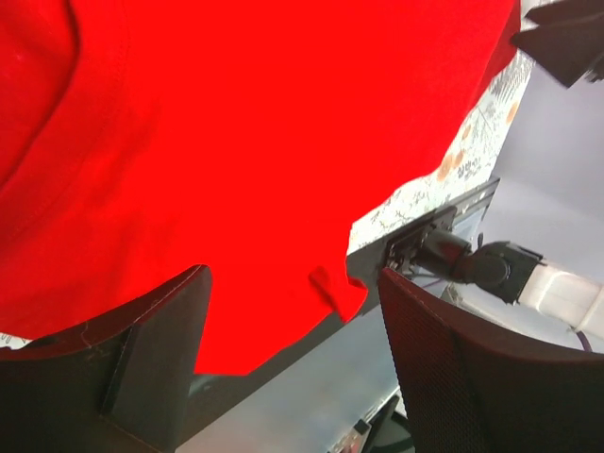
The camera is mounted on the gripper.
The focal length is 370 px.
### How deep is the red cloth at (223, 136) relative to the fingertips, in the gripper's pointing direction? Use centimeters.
9.1

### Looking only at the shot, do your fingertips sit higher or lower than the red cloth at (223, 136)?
lower

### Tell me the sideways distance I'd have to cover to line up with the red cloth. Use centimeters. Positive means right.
-3.9

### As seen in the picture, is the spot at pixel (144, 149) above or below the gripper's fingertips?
above

